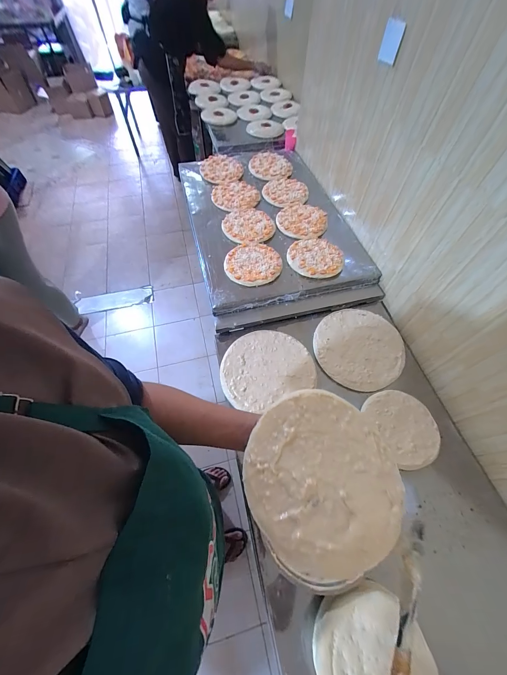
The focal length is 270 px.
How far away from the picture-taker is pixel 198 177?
3.905 ft

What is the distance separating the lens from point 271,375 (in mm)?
795

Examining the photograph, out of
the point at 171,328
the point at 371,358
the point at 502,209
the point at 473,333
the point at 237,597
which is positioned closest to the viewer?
the point at 502,209

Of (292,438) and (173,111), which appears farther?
(173,111)

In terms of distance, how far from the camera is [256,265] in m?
0.911

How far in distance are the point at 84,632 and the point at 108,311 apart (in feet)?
6.047

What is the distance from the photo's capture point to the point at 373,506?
311 millimetres

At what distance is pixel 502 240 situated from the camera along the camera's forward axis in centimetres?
54.5

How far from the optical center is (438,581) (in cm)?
73.3

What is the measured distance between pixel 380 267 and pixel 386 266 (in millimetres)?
24

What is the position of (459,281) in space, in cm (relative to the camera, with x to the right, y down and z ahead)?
(50.9, -13.9, 65.6)

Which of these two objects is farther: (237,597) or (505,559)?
(237,597)

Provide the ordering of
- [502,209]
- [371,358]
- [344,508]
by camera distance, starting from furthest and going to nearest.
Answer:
[371,358] → [502,209] → [344,508]

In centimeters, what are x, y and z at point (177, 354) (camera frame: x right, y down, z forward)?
(-47.1, 10.4, 164.7)

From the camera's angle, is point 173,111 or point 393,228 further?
point 173,111

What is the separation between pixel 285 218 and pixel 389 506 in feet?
3.322

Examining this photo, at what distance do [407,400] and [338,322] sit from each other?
304mm

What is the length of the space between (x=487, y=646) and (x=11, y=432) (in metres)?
1.037

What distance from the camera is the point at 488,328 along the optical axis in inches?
24.27

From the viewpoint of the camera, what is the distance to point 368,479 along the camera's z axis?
1.070 ft

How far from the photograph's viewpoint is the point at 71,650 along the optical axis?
5.55 inches

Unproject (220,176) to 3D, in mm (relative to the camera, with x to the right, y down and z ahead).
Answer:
(-154, -754, 1240)

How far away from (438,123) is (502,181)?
23.6cm
